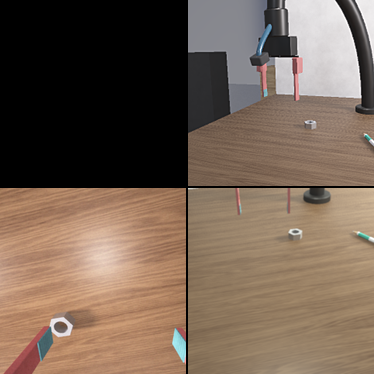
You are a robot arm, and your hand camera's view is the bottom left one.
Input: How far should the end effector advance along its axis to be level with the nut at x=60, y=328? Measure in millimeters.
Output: 85 mm
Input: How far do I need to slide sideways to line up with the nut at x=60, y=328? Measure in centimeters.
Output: left by 8.3 cm
